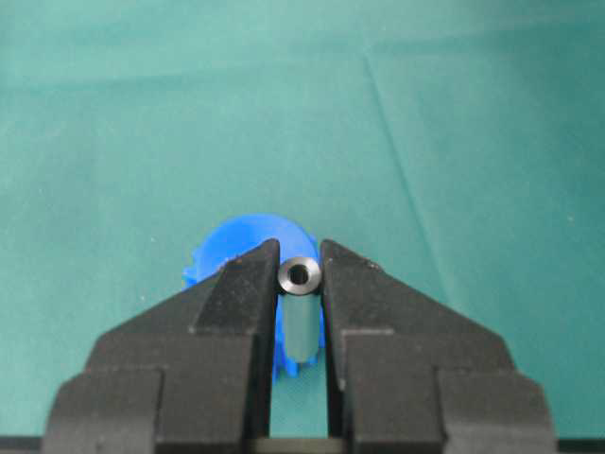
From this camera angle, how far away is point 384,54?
370 millimetres

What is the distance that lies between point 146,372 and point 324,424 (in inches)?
7.10

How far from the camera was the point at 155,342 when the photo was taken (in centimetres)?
9.1

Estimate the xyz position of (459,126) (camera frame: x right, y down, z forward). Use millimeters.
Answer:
(89, -61, 339)

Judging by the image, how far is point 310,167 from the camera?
32.3 centimetres

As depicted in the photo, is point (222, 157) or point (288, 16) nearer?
point (222, 157)

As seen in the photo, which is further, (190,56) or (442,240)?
(190,56)

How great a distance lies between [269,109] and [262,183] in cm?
5.3

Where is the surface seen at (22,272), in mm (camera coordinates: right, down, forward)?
(-130, 17, 289)

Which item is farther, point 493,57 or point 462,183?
point 493,57

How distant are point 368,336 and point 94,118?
0.287 meters

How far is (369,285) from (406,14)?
12.40 inches

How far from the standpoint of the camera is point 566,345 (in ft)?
0.882

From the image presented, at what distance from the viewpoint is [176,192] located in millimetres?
314

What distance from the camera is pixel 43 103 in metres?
0.348

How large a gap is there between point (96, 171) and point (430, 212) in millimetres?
173

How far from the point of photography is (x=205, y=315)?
0.335 feet

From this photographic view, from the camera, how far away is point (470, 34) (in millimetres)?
379

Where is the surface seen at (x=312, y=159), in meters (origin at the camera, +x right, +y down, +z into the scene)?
(0.007, -0.041, 0.326)

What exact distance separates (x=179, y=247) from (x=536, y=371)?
0.171 metres

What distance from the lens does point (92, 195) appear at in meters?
0.313
